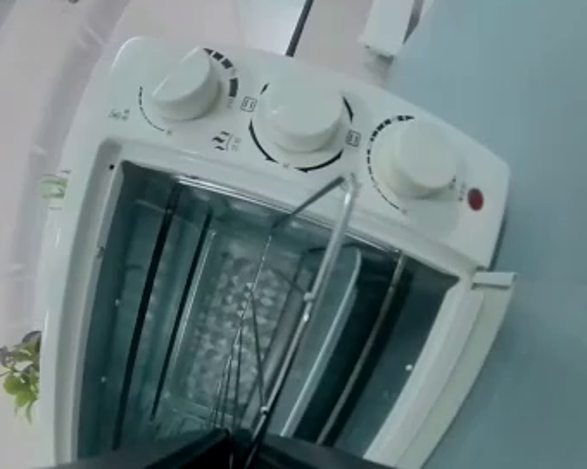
Q1. What's the depth of the knobs near 299,123 in this frame? [m]
A1. 0.123 metres

Q2. Is pixel 280,66 less than 0.19 metres away from where the picture was taken?
A2. yep

Q3. Pixel 332,390 and pixel 106,195: which is further from the camera?
A3. pixel 332,390

Q4. I'd like to know the distance between pixel 280,66 and the knobs near 299,123. [m]
A4. 0.039 metres

